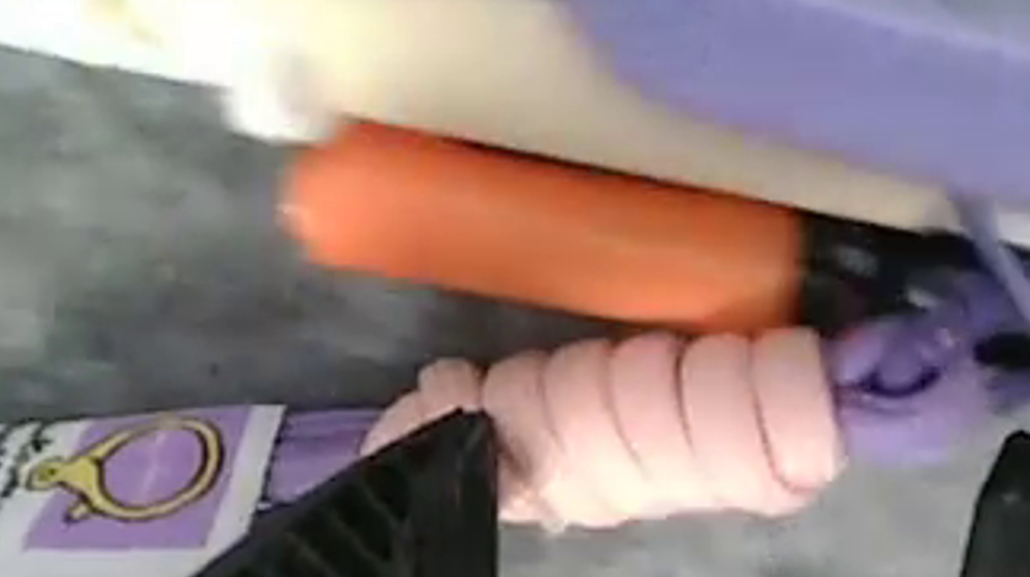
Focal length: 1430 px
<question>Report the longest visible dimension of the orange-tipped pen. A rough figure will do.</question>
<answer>0.05 metres.</answer>
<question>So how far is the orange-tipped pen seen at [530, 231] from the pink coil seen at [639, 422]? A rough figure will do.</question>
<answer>0.02 metres.</answer>
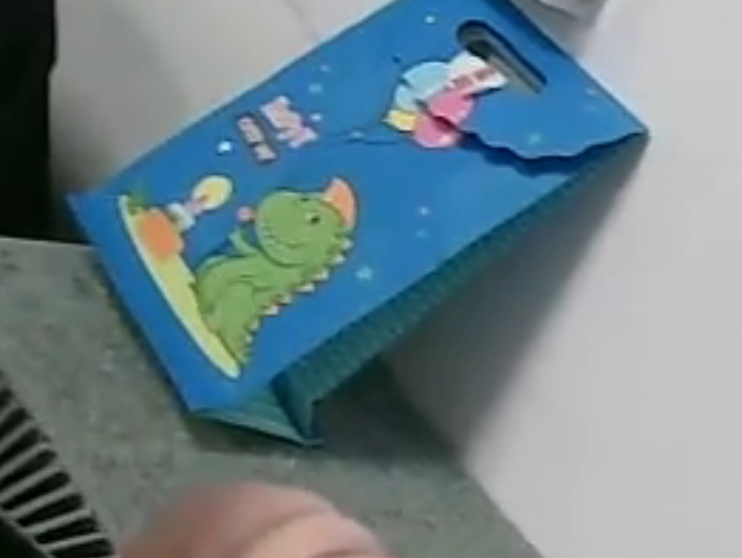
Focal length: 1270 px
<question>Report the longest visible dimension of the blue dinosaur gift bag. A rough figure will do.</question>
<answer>0.27 metres.</answer>
